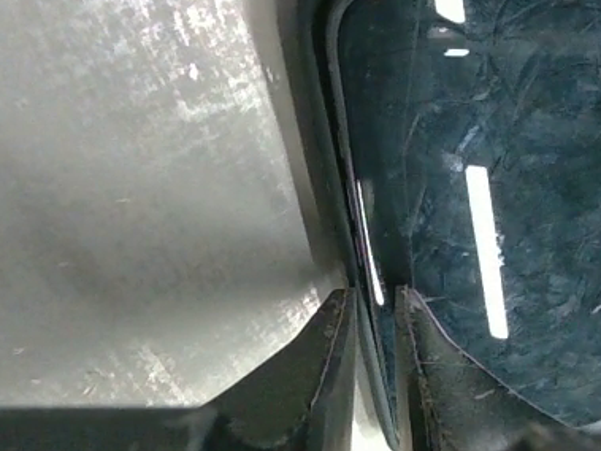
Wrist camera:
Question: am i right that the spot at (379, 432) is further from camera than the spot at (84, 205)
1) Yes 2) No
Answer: 1

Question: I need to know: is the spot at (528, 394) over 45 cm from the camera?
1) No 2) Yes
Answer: 1

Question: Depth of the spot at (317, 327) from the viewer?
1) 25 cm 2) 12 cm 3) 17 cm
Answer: 2

